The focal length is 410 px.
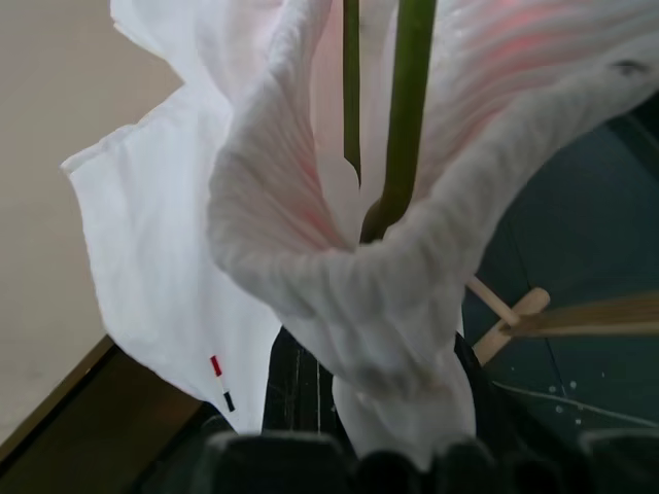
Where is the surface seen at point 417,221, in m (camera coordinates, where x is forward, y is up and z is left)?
(0.083, 0.005, -0.019)

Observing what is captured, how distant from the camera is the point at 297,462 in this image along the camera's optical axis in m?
0.052

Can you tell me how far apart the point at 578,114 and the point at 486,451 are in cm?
6.9

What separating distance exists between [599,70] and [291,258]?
0.249 feet

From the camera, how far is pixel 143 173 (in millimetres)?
251

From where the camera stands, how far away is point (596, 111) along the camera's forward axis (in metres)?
0.084

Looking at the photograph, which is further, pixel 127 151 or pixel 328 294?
pixel 127 151

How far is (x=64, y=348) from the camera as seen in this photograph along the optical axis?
0.268 meters

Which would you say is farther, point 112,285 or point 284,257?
point 112,285

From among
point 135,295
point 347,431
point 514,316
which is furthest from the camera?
point 514,316

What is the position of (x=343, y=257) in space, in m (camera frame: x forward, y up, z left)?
(0.081, -0.002, -0.004)

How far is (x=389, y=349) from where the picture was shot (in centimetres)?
8.3

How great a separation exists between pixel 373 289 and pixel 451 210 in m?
0.024

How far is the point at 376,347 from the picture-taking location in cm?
8.3

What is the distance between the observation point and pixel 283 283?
0.082 metres

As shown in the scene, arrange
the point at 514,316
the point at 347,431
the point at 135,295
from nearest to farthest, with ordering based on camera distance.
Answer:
the point at 347,431, the point at 135,295, the point at 514,316

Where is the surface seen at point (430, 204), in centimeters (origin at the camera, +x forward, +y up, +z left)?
(8.4, 0.9, -2.2)

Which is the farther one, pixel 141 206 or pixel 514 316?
pixel 514 316

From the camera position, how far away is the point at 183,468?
0.160ft

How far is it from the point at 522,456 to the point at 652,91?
7.7 cm

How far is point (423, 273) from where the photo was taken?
3.25 inches

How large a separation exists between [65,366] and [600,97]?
0.310m

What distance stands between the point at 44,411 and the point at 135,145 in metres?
0.189
